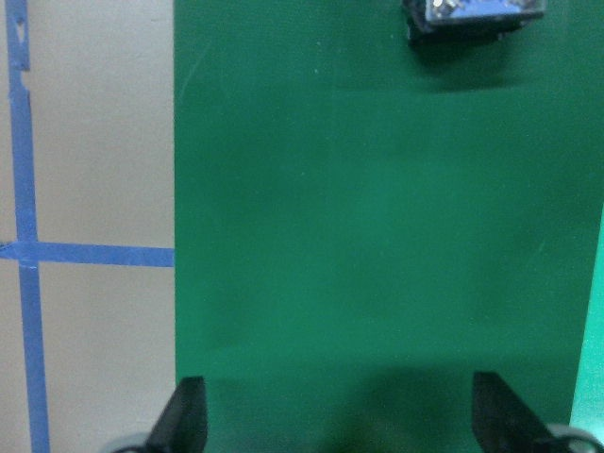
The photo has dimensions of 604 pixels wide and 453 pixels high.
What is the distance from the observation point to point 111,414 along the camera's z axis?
238mm

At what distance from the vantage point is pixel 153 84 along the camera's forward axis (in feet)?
0.696

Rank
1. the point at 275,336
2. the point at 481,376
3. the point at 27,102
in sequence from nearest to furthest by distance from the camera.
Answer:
the point at 481,376 → the point at 275,336 → the point at 27,102

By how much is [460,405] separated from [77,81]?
22.2 cm

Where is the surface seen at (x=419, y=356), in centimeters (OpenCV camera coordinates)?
(4.3, 4.8, 16.3)

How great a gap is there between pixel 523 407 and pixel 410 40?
117 millimetres

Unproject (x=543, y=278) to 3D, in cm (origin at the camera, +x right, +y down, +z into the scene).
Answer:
(8.7, 1.9, 15.9)

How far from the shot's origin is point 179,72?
0.145m

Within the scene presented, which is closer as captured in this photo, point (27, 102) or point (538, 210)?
point (538, 210)

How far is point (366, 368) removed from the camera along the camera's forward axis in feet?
0.537

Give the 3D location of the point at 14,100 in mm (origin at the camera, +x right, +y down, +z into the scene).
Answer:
(-140, -61, 211)

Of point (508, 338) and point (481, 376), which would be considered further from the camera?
point (508, 338)

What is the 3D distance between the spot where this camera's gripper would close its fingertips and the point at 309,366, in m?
0.012

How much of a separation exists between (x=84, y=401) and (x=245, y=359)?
0.131 meters

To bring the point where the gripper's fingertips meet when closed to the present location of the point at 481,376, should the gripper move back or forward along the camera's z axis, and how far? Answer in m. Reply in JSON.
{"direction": "back", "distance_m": 0.021}

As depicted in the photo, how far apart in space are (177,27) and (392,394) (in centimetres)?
15.0

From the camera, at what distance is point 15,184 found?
218mm

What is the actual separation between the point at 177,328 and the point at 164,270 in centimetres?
7.5

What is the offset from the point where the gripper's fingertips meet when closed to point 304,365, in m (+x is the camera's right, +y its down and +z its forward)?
(-0.012, -0.006, 0.003)

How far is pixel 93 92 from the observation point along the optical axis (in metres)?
0.212

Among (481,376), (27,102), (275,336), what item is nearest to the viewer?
(481,376)

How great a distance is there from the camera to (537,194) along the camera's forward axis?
15.4cm

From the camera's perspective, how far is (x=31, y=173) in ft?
0.712

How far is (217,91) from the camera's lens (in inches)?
5.77

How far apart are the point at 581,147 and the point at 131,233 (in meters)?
0.200

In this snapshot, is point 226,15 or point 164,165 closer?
point 226,15

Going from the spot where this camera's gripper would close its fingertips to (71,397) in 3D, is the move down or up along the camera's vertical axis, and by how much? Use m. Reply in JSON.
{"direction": "down", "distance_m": 0.035}
